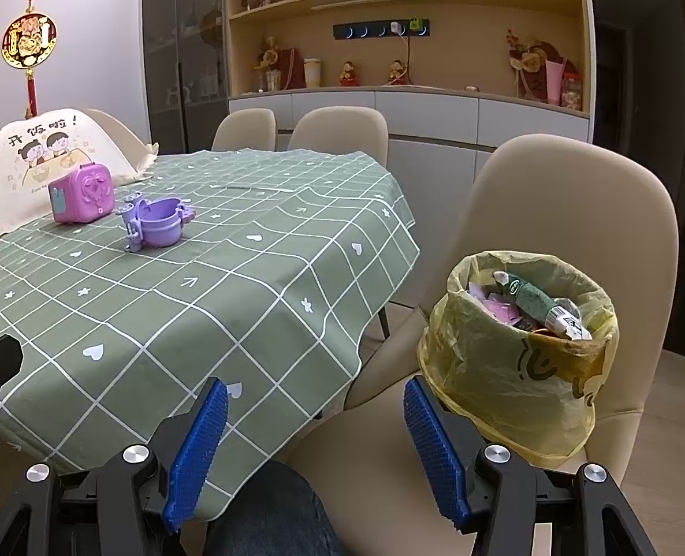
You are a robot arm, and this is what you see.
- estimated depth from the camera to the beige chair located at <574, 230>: 46.7 cm
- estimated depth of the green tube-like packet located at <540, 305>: 36.4 cm
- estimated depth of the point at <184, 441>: 7.7 cm
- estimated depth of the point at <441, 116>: 121.5 cm
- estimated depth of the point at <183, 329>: 22.3 cm
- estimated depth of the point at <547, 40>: 106.4 cm
